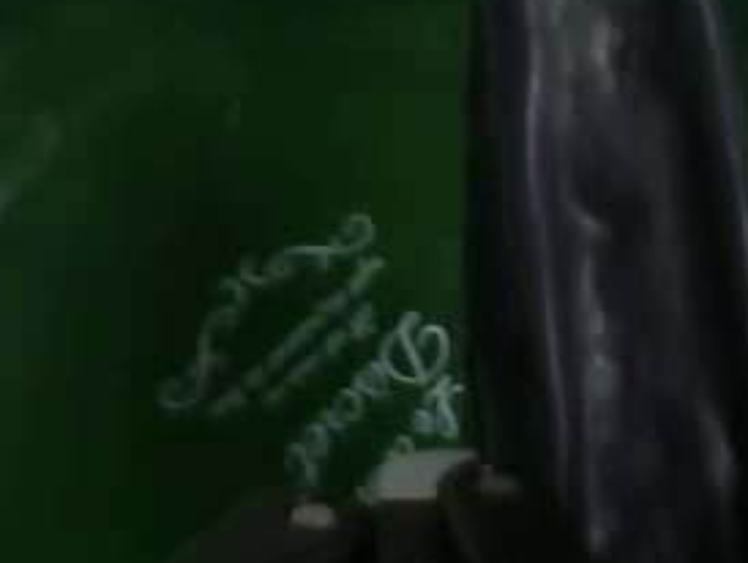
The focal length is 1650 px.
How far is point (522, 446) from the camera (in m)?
0.154
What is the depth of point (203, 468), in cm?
29.3
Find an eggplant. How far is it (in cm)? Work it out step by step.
Location: (610, 258)
Opposite edges: (469, 102), (729, 67)
Apparent size = √((729 − 469)² + (102 − 67)²) = 262 px
Physical size ≈ 2.7 cm
Depth = focal length × physical size / apparent size = 1650 × 2.7 / 262 = 17.0 cm
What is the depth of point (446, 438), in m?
0.301
